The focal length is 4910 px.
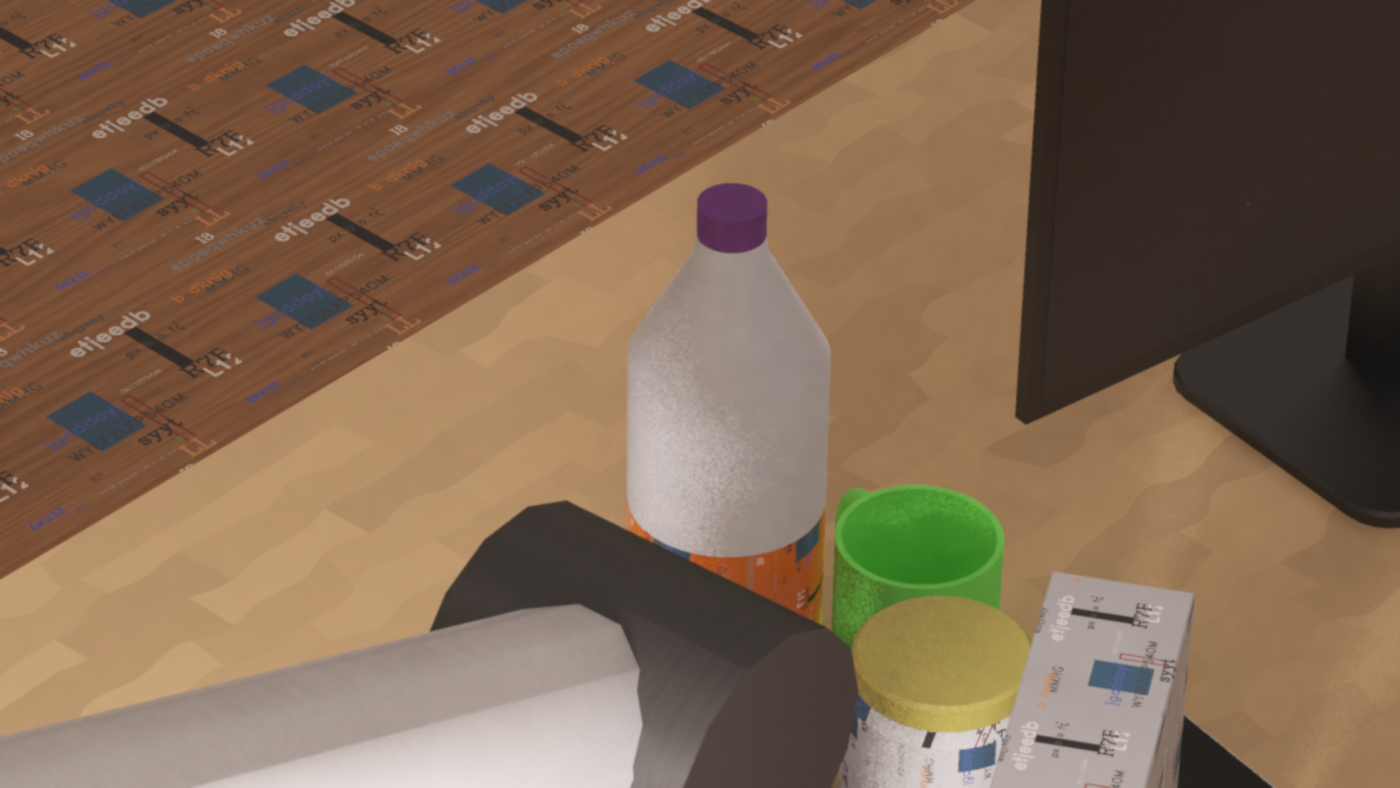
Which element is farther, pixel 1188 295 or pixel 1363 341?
pixel 1363 341

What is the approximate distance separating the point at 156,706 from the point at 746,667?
22.2 centimetres

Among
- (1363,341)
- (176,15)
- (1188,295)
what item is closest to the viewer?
(1188,295)

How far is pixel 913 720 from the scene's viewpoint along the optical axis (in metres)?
2.114

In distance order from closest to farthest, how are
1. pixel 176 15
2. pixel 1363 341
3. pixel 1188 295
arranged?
pixel 1188 295
pixel 1363 341
pixel 176 15

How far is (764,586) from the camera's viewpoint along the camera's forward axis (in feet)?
7.035

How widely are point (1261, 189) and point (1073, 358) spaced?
12.5 centimetres

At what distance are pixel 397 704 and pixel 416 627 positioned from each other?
2.523 ft

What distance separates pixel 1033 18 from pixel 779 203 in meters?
0.240

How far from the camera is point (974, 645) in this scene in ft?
7.029

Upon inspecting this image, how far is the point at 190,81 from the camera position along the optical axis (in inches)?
157.88

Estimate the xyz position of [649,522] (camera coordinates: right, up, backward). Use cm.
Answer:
(-2.2, -5.6, -214.0)

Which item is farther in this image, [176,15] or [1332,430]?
[176,15]

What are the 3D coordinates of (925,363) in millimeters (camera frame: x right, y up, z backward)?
(116, 16, -2513)

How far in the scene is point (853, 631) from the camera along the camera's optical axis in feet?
7.350

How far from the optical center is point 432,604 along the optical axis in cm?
234.9

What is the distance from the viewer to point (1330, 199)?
2.371 meters

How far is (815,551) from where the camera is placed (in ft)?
7.085

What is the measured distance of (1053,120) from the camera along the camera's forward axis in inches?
87.11

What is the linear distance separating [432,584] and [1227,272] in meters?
0.410

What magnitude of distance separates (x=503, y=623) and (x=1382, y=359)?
941mm

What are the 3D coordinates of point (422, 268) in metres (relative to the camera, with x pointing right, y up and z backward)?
(-0.215, 0.097, -3.798)

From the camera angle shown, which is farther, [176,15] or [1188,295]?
[176,15]
